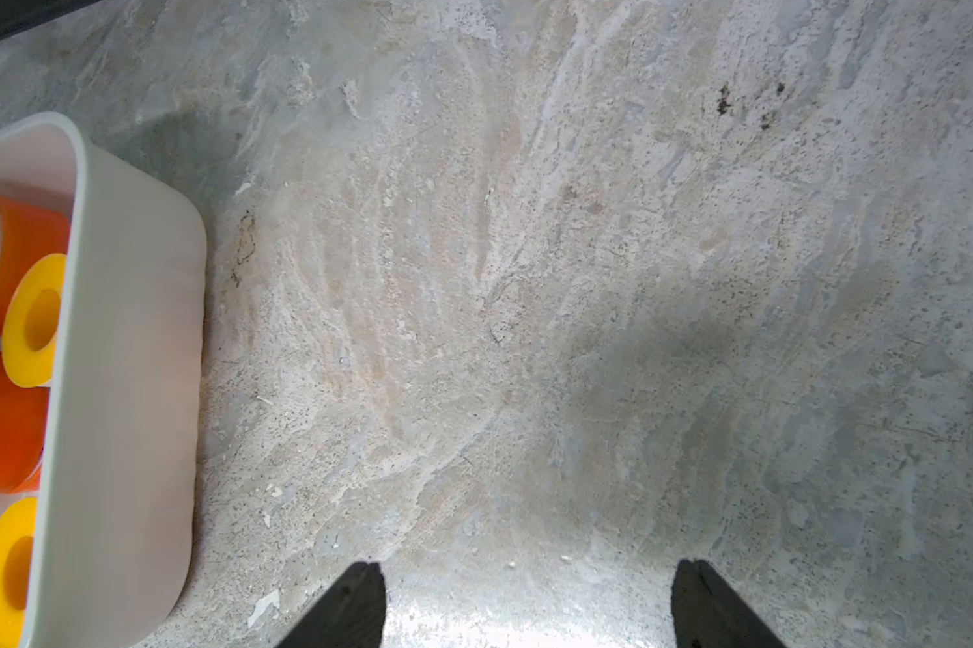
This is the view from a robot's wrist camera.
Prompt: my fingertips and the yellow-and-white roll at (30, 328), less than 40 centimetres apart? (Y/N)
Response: Y

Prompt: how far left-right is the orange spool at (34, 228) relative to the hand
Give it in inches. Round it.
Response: Close to 10 inches left.

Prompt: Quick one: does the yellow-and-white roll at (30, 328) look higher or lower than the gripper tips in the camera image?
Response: The yellow-and-white roll at (30, 328) is higher in the camera image.

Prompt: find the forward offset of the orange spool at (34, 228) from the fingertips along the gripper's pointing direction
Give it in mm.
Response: About 155 millimetres.

